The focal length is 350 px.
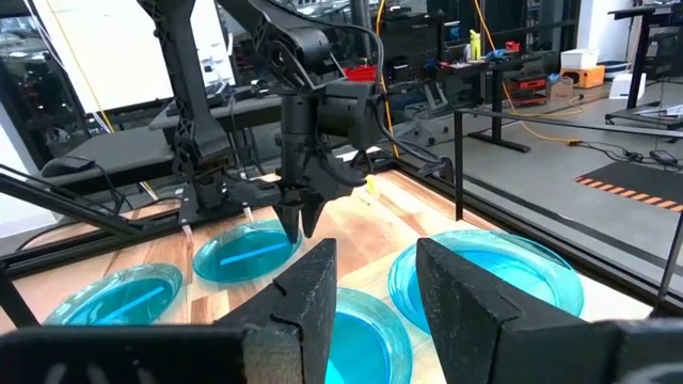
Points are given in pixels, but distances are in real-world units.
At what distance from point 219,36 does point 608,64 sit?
469.1cm

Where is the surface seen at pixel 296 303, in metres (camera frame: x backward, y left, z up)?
(-0.065, 0.010, -0.021)

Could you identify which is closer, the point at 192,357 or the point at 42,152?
the point at 192,357

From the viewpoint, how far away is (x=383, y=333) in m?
0.280

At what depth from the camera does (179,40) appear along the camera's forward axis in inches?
19.80

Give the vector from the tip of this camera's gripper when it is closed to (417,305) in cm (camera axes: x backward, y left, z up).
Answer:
(-19.8, -5.0, -8.1)

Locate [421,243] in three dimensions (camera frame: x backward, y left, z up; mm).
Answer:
(-103, -21, -15)

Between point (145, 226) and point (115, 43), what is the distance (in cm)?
237.6

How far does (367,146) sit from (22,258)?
611mm

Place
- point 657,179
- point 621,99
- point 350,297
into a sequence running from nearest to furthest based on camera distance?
point 350,297, point 657,179, point 621,99

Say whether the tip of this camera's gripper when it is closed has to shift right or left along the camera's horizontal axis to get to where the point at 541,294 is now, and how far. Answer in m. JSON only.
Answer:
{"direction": "right", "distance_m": 0.154}

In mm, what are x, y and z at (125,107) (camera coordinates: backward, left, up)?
(-2516, 1624, 619)

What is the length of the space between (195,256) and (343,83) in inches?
13.16

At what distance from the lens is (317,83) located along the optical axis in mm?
399

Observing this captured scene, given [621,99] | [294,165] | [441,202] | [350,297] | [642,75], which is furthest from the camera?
[621,99]

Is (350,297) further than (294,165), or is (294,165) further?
(294,165)

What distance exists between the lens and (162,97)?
8.469ft

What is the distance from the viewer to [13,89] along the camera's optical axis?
2554 millimetres

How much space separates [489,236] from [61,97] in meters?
3.342

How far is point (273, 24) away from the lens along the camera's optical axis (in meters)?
0.385

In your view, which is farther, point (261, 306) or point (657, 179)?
point (657, 179)

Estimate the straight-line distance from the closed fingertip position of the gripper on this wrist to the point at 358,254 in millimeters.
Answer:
375

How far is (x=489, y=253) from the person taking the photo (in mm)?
361

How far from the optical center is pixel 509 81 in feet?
13.921

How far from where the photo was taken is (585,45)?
436.7cm

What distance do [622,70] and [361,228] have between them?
209.68 inches

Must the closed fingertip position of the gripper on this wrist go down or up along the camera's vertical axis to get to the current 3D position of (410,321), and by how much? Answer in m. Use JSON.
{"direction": "down", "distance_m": 0.092}
